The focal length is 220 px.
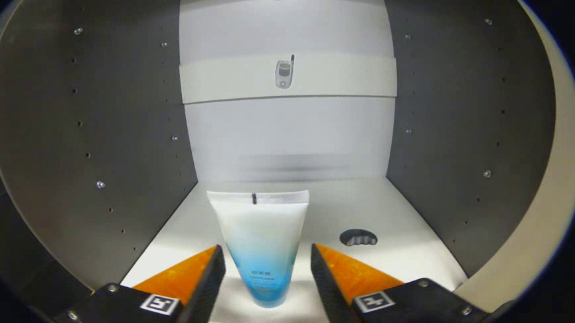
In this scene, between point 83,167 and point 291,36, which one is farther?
point 291,36

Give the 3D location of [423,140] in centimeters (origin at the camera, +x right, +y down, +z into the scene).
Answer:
(17.7, -3.0, 24.1)

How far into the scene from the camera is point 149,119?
220 millimetres

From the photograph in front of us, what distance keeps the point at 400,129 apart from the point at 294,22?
0.806 ft

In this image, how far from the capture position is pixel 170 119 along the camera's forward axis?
0.273 metres

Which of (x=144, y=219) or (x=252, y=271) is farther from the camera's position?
(x=144, y=219)

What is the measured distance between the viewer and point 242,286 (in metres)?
0.163

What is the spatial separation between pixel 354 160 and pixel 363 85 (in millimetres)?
138

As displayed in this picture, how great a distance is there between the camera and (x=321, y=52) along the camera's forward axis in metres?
0.280

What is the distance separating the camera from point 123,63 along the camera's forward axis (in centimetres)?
15.7

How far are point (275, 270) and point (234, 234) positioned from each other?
0.038 metres

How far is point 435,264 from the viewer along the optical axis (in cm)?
16.2

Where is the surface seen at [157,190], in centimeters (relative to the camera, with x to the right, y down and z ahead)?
(-16.2, 4.3, 23.6)

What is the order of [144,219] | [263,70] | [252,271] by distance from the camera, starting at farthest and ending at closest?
[263,70] > [144,219] > [252,271]

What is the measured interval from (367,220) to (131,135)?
0.982ft

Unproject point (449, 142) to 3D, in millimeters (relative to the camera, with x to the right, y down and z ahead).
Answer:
(178, -23, 190)

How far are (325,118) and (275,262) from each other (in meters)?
0.260

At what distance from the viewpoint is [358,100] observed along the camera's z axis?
30.6 cm

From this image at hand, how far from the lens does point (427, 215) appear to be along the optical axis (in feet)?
0.748

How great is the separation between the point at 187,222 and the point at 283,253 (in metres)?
0.198

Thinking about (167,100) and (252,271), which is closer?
(252,271)

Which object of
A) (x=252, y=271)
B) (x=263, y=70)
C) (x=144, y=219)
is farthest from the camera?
(x=263, y=70)

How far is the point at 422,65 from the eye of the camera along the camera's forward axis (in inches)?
8.35
